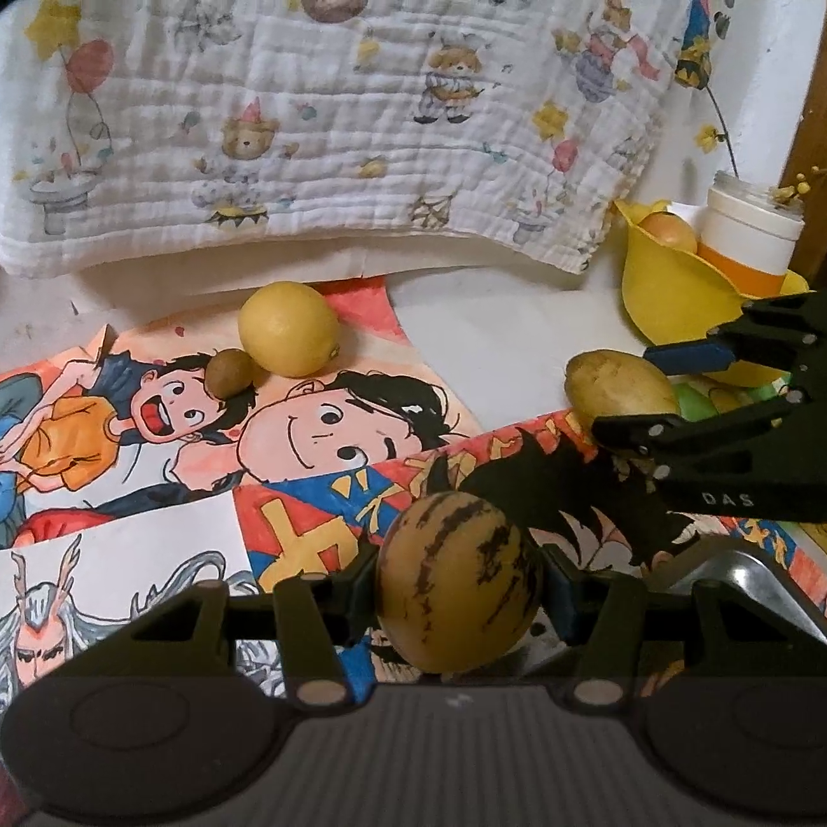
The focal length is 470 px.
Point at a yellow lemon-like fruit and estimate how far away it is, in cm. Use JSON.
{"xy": [287, 326], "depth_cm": 23.7}
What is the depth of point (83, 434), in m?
0.20
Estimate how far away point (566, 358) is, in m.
0.34
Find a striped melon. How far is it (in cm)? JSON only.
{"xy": [457, 572], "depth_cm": 12.0}
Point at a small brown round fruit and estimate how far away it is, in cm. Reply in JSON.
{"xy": [231, 369], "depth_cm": 23.9}
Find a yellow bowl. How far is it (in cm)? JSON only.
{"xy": [676, 294], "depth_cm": 30.6}
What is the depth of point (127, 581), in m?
0.16
